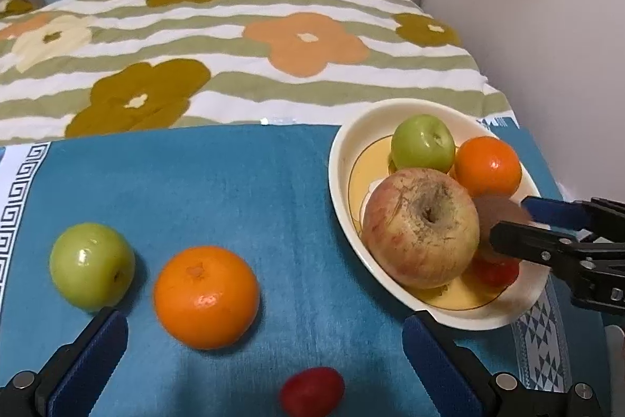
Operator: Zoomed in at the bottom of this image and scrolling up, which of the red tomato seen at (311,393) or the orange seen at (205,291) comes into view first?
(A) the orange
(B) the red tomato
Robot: B
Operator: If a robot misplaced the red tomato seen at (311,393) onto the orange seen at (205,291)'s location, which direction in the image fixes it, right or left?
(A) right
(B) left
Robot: A
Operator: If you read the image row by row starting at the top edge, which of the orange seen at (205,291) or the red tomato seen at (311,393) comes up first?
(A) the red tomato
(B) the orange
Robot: B
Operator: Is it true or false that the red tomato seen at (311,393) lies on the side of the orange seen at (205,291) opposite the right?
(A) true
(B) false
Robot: B
